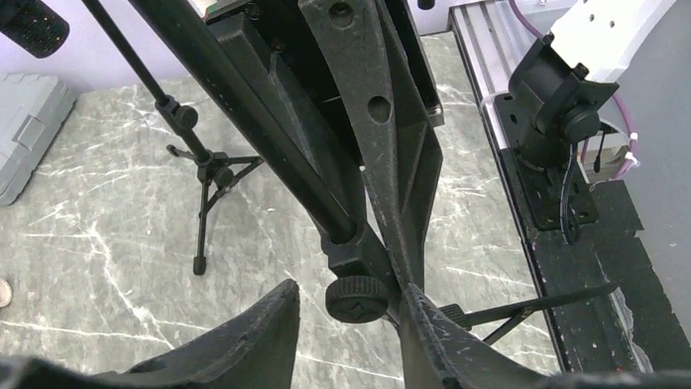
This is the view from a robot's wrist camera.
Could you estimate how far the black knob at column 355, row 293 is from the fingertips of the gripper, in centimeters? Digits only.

0.5

